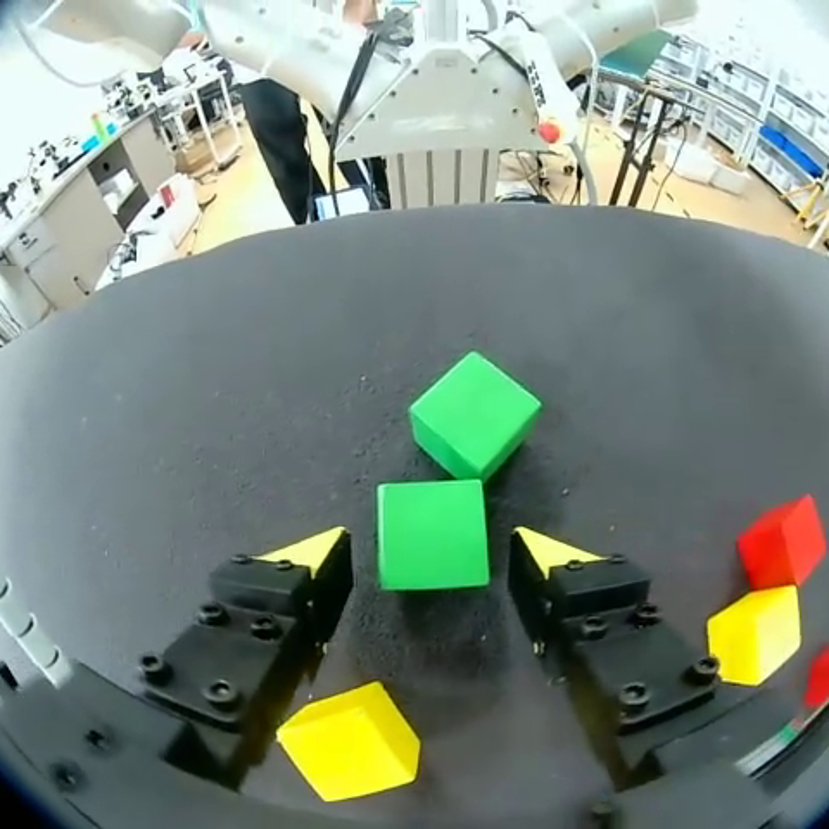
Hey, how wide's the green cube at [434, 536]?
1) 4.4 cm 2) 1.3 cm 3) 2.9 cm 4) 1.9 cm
3
